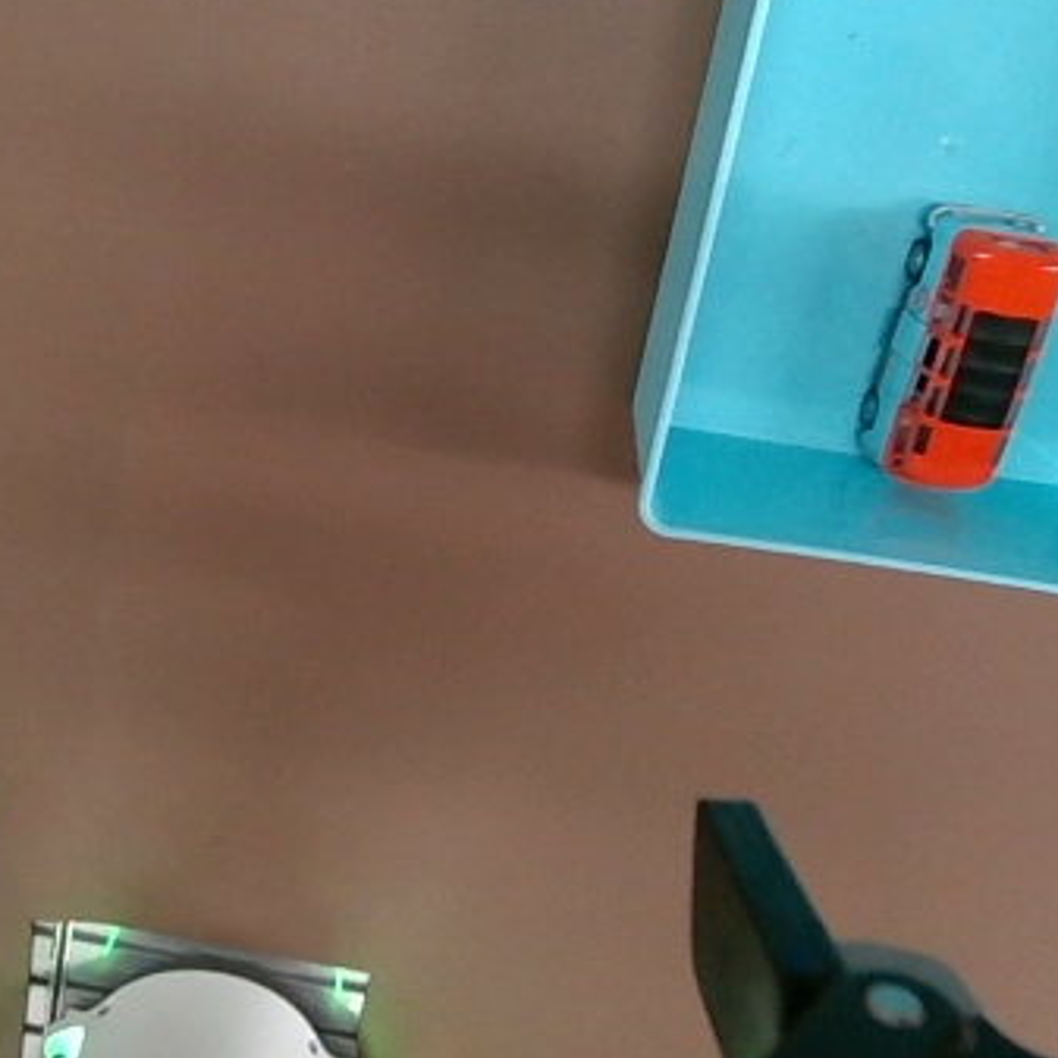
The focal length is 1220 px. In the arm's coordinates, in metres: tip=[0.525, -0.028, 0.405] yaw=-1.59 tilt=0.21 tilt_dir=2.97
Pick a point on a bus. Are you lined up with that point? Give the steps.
Bus: pixel (974, 362)
Where the gripper would land: (424, 233)
Error right in the image ~ 0.233 m
Error up in the image ~ -0.045 m
Image right, in the arm's axes = (cos(yaw), sin(yaw)) = (cos(-1.59), sin(-1.59)) = (-0.019, -1.000)
Image up, in the arm's axes = (-sin(yaw), cos(yaw)) = (1.000, -0.019)
Move = error right * image right + error up * image up = 0.233 * (-0.019, -1.000) + (-0.045) * (1.000, -0.019) = (-0.049, -0.232) m
Goal = tip + move = (0.525, -0.028) + (-0.049, -0.232) = (0.476, -0.260) m
Distance to move = sqrt((-0.049)**2 + (-0.232)**2) = 0.237 m
Lined up (within 0.02 m)? 0.237 >= 0.02, so no
